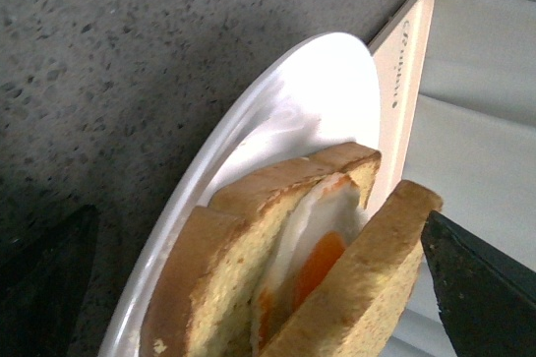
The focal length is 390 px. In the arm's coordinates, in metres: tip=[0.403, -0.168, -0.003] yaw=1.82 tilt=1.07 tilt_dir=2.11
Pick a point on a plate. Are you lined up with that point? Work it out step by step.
Plate: at (314, 100)
Going straight down, the gripper lands at: (140, 201)
Gap right in the image ~ 0.076 m
Gap up in the image ~ 0.025 m
Image right, in the arm's axes = (cos(yaw), sin(yaw)) = (cos(1.82), sin(1.82)) = (-0.247, 0.969)
Image up, in the arm's axes = (-sin(yaw), cos(yaw)) = (-0.969, -0.247)
Move = gap right * image right + gap up * image up = 0.076 * (-0.247, 0.969) + 0.025 * (-0.969, -0.247) = (-0.043, 0.067) m
Goal = tip + move = (0.403, -0.168) + (-0.043, 0.067) = (0.360, -0.101) m
Distance to move = sqrt((-0.043)**2 + 0.067**2) = 0.080 m
Lined up (within 0.02 m)? 0.080 >= 0.02, so no
